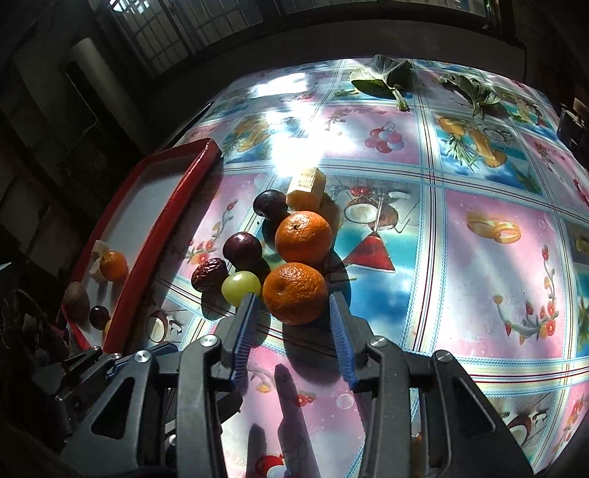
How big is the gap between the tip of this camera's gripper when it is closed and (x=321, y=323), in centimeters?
2.1

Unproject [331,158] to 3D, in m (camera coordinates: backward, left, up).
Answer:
(-0.205, -0.038, 0.081)

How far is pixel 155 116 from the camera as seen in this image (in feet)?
4.829

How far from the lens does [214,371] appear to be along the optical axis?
0.217 ft

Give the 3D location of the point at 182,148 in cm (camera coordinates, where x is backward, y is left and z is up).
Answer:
(-28.6, 16.2, 13.8)

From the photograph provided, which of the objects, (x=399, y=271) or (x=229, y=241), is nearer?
(x=399, y=271)

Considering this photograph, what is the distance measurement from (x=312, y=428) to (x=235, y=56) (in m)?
1.564

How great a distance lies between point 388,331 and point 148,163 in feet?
1.394

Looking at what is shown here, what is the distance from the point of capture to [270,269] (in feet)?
0.531

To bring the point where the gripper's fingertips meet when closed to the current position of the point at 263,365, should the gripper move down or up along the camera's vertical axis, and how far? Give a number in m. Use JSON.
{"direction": "down", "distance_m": 0.040}

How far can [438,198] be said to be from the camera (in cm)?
14.8

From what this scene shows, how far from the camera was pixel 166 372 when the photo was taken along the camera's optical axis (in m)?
0.063

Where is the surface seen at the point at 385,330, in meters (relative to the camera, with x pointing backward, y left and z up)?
(-0.116, -0.054, -0.051)

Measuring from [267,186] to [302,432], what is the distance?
20.1 cm

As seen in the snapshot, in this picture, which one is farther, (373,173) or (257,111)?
(257,111)

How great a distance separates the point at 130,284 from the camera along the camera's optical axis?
0.165 m

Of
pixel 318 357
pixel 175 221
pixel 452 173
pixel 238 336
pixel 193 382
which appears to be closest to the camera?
pixel 193 382

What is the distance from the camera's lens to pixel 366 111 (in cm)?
23.9

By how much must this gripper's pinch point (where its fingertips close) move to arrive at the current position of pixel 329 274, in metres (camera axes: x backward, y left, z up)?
(-0.017, -0.023, 0.015)

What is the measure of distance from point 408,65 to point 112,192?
178.9 centimetres

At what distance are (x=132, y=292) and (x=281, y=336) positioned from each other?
0.471 feet

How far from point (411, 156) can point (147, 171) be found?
1.326 feet

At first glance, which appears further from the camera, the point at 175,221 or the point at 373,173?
the point at 175,221

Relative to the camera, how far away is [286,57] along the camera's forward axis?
947 mm

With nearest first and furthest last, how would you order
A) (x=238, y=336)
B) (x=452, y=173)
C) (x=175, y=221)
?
(x=238, y=336)
(x=452, y=173)
(x=175, y=221)

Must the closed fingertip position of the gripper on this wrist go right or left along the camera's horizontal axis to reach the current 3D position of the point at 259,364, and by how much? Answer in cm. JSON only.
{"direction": "left", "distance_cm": 2.1}

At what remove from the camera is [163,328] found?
161 mm
